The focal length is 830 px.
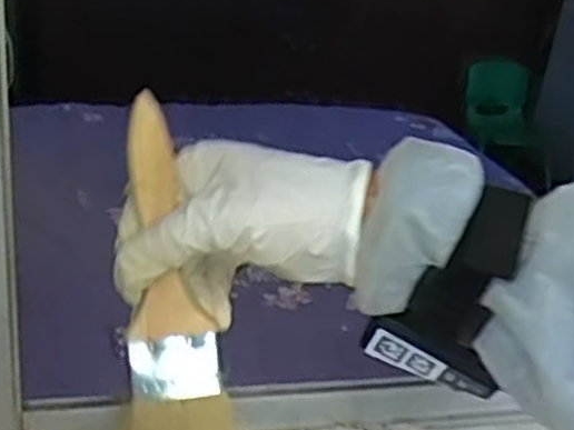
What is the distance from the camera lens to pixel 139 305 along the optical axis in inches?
15.09

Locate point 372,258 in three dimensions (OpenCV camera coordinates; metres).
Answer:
(0.037, 0.019, 0.364)

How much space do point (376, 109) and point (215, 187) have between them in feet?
8.43

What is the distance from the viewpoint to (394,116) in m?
2.88

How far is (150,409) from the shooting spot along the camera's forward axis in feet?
1.25

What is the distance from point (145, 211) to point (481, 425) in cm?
24.9

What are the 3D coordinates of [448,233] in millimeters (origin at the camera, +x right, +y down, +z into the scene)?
(70, 8, 361)

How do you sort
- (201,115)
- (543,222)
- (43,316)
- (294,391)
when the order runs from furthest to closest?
1. (201,115)
2. (43,316)
3. (294,391)
4. (543,222)

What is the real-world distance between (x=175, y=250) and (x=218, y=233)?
0.02m

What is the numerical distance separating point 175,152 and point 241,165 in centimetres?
3.8

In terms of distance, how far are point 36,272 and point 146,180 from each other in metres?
1.40

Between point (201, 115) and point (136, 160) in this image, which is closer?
point (136, 160)

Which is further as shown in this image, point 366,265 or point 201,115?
point 201,115

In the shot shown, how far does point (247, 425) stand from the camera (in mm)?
475

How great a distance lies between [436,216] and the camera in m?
0.36

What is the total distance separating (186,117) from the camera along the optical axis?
267.9 cm

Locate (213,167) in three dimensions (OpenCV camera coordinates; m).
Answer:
(-0.035, -0.022, 0.386)

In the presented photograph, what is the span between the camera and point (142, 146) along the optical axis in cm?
38.6

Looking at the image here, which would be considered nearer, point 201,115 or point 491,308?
point 491,308

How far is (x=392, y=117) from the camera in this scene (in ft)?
9.42

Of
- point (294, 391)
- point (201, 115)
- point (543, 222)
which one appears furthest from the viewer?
point (201, 115)

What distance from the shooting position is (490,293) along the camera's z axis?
0.36 metres

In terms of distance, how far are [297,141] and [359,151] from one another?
0.22 metres
